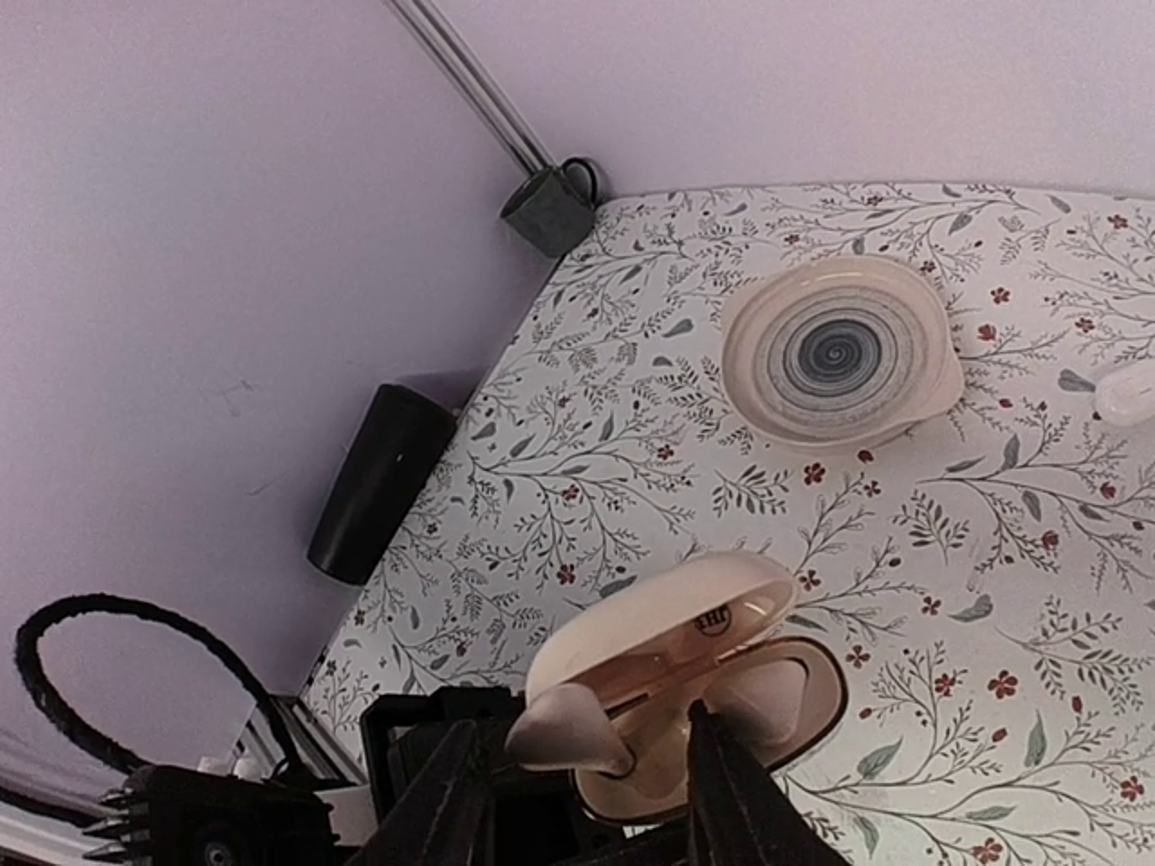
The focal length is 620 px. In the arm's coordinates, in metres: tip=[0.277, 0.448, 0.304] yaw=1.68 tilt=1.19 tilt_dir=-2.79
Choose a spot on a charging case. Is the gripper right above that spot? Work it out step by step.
Charging case: at (656, 648)
Going straight down, the gripper lands at: (587, 744)
Gap right in the image ≈ 0.014 m
Gap up in the image ≈ 0.015 m
Image right, in the arm's axes = (cos(yaw), sin(yaw)) = (cos(1.68), sin(1.68)) = (-0.109, 0.994)
Image up, in the arm's axes = (-sin(yaw), cos(yaw)) = (-0.994, -0.109)
Move = gap right × image right + gap up × image up = 0.014 × (-0.109, 0.994) + 0.015 × (-0.994, -0.109) = (-0.016, 0.012) m
Goal = tip + move = (0.277, 0.448) + (-0.016, 0.012) = (0.261, 0.460) m
Distance to move = √((-0.016)² + 0.012²) = 0.02000 m
Lined up (within 0.02 m)? 0.02000 ≥ 0.02, so no
